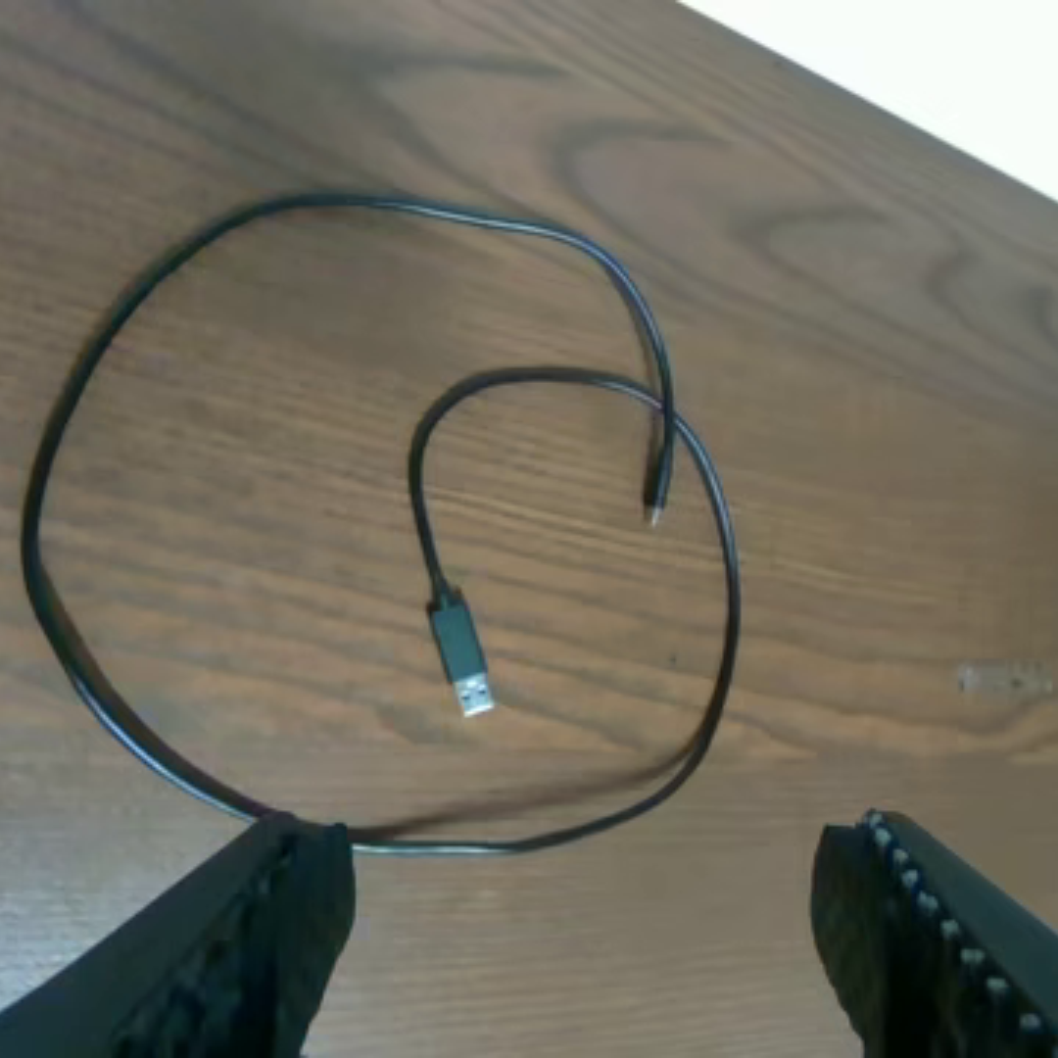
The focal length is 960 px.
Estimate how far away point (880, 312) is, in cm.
50.5
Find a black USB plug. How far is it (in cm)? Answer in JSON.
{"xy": [454, 630], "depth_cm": 35.2}
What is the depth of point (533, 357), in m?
0.389
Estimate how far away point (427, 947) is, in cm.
33.5
